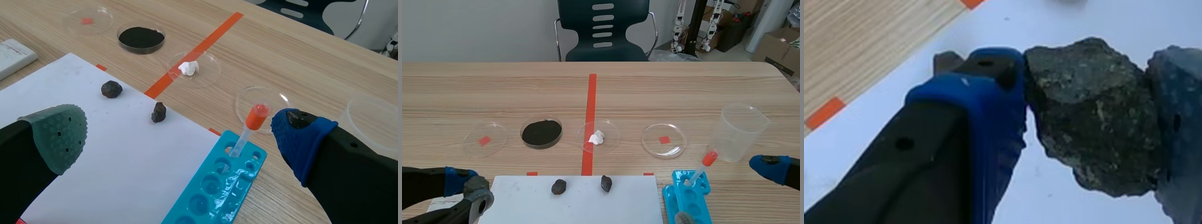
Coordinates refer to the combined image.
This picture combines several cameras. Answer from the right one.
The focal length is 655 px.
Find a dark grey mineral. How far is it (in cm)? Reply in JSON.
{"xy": [1091, 112], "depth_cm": 14.3}
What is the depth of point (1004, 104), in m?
0.13
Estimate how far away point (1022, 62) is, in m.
0.15
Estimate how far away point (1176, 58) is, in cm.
13.9
